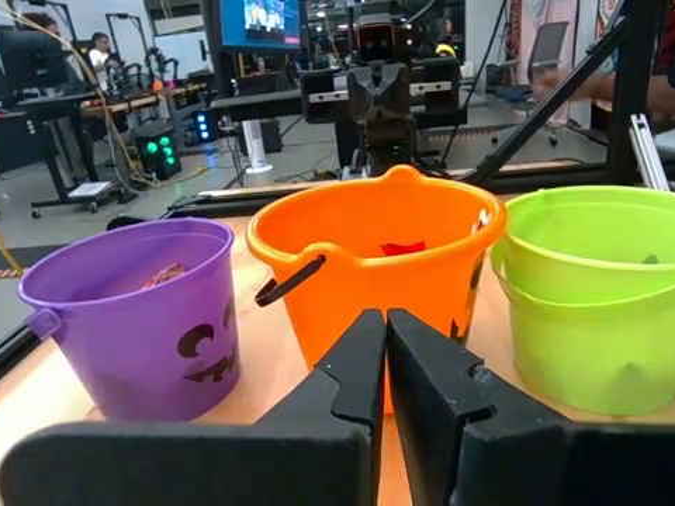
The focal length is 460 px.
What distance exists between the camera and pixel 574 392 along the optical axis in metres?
0.30

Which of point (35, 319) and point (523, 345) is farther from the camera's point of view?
point (523, 345)

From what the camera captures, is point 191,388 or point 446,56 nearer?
point 191,388

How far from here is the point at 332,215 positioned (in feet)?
1.25

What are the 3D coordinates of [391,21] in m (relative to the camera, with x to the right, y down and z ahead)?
(0.061, -0.260, 0.511)

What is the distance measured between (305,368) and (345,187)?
6.06 inches

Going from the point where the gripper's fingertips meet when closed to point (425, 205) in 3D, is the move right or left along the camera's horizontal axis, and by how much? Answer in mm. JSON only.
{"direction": "right", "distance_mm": 59}

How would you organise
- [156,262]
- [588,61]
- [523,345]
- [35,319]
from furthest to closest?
1. [588,61]
2. [156,262]
3. [523,345]
4. [35,319]

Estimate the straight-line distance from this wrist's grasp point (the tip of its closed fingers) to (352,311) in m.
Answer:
0.15

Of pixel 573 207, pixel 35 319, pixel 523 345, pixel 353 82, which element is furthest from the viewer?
pixel 353 82

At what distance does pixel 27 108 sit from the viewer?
391.2 centimetres

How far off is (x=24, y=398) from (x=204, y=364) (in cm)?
17.8

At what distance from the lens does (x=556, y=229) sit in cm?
37.0

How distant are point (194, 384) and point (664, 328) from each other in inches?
12.12

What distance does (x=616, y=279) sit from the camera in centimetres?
24.2

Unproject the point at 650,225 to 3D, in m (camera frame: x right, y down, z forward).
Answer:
(0.236, -0.021, 0.337)

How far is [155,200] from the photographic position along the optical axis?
12.381 ft

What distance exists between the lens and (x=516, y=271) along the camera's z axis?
291 mm

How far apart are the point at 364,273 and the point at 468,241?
0.201ft

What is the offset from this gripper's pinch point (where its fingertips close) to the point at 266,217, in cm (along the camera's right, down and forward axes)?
(-6.4, -4.6, 22.4)

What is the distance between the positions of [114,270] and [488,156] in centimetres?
58.1

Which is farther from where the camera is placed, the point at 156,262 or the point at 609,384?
the point at 156,262

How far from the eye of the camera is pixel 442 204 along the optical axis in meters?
0.35

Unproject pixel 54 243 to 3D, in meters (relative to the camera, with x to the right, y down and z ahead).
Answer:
(-2.006, -0.064, 3.238)

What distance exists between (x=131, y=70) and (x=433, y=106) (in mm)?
4533

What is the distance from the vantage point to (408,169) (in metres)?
0.37

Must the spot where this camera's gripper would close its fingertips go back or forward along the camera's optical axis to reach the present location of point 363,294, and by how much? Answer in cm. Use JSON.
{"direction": "forward", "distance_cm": 14.1}
